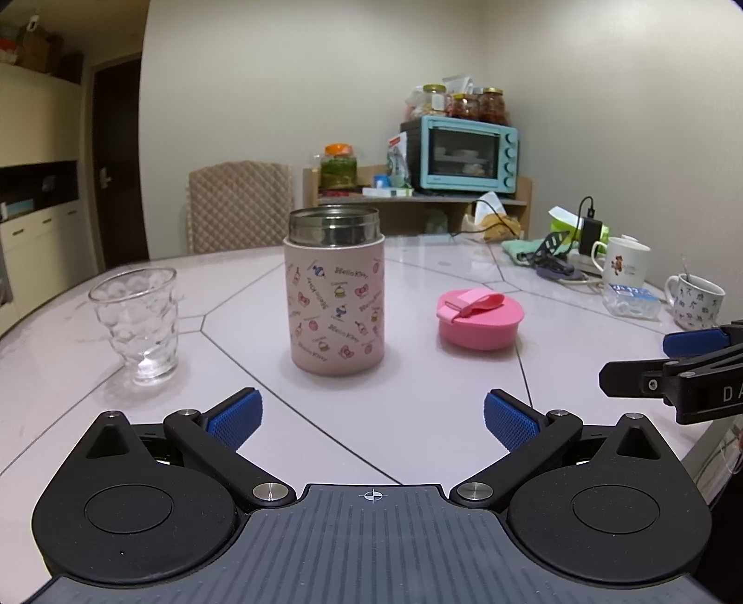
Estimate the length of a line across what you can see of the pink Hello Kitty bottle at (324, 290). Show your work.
True size ≈ 8.1 cm
Endpoints: (286, 291), (384, 290)
Size in the image = sqrt((384 - 286)^2 + (291 - 290)^2) = 98 px
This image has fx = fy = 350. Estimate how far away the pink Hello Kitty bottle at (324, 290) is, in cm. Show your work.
Distance = focal length * true size / size in the image = 350 * 8.1 / 98 = 28.9 cm
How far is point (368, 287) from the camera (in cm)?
27.4
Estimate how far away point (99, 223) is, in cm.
237.2
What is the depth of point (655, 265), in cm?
78.1
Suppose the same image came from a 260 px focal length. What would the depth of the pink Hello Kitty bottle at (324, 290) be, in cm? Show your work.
Distance = focal length * true size / size in the image = 260 * 8.1 / 98 = 21.5 cm
